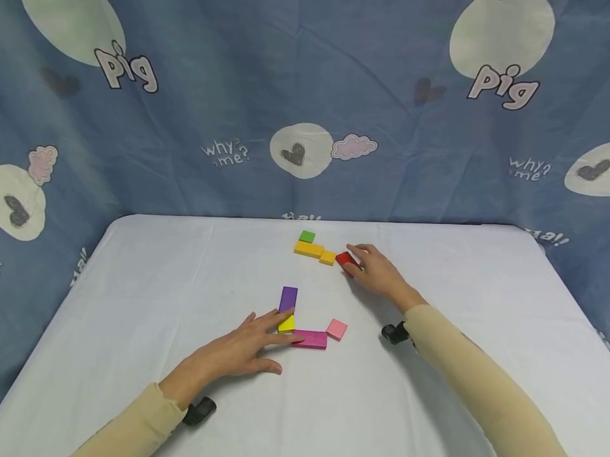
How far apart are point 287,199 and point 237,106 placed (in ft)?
0.81

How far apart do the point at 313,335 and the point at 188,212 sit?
0.43 meters

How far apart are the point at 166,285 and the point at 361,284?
375 mm

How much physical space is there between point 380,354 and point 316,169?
40.4cm

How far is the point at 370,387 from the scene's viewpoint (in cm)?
49.2

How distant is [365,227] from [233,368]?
17.56 inches

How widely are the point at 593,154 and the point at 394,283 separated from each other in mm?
472

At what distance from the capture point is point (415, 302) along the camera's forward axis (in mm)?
484

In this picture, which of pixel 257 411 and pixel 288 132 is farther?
pixel 288 132

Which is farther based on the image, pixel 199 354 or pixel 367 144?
pixel 367 144

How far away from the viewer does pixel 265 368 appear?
1.615 feet

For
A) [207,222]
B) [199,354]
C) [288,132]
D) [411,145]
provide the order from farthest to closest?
[207,222]
[411,145]
[288,132]
[199,354]

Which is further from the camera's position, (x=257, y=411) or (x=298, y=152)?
(x=298, y=152)

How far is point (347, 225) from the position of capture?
0.74m

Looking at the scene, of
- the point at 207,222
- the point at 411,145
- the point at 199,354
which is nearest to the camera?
the point at 199,354

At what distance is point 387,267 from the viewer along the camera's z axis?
0.56 metres

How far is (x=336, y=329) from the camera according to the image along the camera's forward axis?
547 millimetres

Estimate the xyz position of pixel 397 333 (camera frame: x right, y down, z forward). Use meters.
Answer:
(0.153, 0.191, 0.502)

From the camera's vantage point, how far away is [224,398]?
0.47m

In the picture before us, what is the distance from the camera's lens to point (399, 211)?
0.74 metres

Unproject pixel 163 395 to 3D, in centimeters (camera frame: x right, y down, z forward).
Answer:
(-17.7, 23.3, 38.9)

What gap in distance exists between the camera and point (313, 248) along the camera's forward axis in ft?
2.22

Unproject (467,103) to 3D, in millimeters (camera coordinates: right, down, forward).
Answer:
(290, -249, 544)
